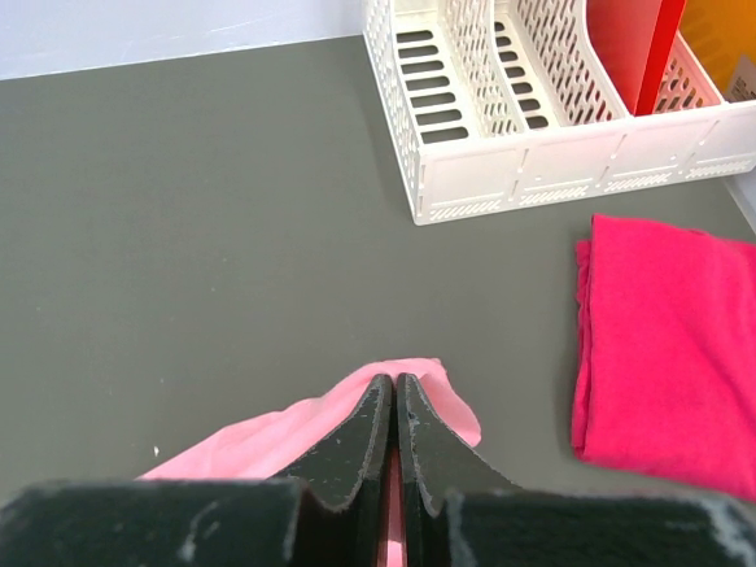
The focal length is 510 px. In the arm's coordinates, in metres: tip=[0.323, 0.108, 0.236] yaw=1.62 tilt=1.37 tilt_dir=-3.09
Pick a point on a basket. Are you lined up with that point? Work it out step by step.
Basket: at (507, 116)
Where the gripper would land if lowered vertically: (398, 499)
Offset right in the picture: about 0.086 m
Offset up in the picture: about 0.280 m
Picture right, in the arm's axes = (cos(yaw), sin(yaw)) = (cos(1.62), sin(1.62)) = (-0.049, 0.999)
Picture up, in the arm's axes = (-sin(yaw), cos(yaw)) = (-0.999, -0.049)
Move = offset right * picture right + offset up * picture up = 0.086 * (-0.049, 0.999) + 0.280 * (-0.999, -0.049) = (-0.284, 0.072) m
Target = tip + move = (0.323, 0.108) + (-0.284, 0.072) = (0.039, 0.180) m
Distance to move = sqrt((-0.284)^2 + 0.072^2) = 0.293 m
Lined up (within 0.02 m)? 0.293 >= 0.02, so no
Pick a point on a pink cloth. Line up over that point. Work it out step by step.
Pink cloth: at (700, 386)
Where the gripper would land if lowered vertically: (398, 499)
Offset right in the picture: about 0.207 m
Offset up in the picture: about 0.068 m
Picture right, in the arm's axes = (cos(yaw), sin(yaw)) = (cos(1.62), sin(1.62)) = (-0.049, 0.999)
Picture up, in the arm's axes = (-sin(yaw), cos(yaw)) = (-0.999, -0.049)
Move = offset right * picture right + offset up * picture up = 0.207 * (-0.049, 0.999) + 0.068 * (-0.999, -0.049) = (-0.078, 0.203) m
Target = tip + move = (0.323, 0.108) + (-0.078, 0.203) = (0.245, 0.311) m
Distance to move = sqrt((-0.078)^2 + 0.203^2) = 0.217 m
Lined up before moving (within 0.02 m)? 0.217 >= 0.02, so no
